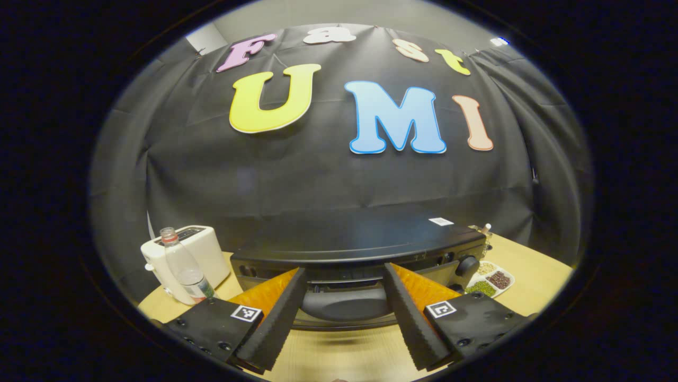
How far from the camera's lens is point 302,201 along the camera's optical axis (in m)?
0.503

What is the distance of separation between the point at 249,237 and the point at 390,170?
53.1 cm

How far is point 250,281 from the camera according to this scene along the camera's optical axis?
0.157 meters

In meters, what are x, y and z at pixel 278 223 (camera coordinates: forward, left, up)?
(0.306, 0.116, -0.064)

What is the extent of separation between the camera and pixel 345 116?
48.8cm

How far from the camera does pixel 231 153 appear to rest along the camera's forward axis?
1.501ft

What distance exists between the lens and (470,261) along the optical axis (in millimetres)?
161

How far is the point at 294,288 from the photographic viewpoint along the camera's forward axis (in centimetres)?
10.4

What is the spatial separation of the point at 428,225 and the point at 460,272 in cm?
10.4

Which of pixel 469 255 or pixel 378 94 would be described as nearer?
pixel 469 255

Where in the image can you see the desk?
(339,352)

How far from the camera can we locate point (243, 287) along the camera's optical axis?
6.28 inches

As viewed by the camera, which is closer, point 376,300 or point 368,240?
point 376,300

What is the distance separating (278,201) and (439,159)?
56.2 centimetres

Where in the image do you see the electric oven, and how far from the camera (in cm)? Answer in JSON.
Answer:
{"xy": [360, 244], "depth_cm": 19.8}

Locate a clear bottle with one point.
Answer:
(185,268)

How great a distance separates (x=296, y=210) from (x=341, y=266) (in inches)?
14.60

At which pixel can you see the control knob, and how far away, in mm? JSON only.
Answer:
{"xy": [466, 265], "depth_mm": 160}

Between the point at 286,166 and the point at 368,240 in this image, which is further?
the point at 286,166

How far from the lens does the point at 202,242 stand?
28.7 cm

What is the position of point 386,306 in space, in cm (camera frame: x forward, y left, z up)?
(11.0, -4.1, -10.9)
